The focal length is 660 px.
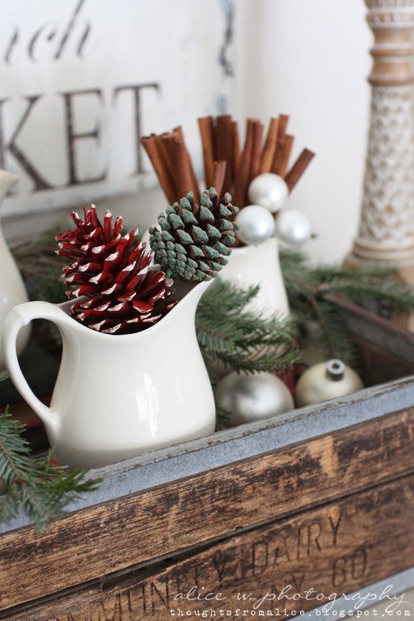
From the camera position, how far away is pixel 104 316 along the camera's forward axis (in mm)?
394

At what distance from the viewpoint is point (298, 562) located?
466 millimetres

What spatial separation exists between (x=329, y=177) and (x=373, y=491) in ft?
1.86

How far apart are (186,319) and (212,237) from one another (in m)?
0.05

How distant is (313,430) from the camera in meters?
0.44

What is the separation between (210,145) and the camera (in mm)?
565

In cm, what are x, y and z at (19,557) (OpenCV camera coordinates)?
(-10, 13, 36)

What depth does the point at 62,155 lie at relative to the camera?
0.74 m

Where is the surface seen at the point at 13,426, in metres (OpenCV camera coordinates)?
(-0.11, 0.07, 0.39)

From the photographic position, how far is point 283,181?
21.5 inches

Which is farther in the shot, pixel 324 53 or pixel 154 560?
pixel 324 53

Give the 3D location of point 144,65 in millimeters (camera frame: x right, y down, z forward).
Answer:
(-70, -277, 747)

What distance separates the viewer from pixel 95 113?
74cm

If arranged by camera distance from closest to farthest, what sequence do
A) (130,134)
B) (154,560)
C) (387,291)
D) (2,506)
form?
(2,506) → (154,560) → (387,291) → (130,134)

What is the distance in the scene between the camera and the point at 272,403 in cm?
49

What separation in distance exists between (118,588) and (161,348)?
15 centimetres

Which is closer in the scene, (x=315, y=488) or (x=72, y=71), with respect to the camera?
(x=315, y=488)

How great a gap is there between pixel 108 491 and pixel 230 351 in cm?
14

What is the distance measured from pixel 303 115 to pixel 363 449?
576 mm

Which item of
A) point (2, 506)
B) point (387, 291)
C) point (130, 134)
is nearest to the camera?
point (2, 506)

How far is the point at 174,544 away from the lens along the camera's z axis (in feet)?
1.34

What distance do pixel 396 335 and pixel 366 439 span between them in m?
0.13
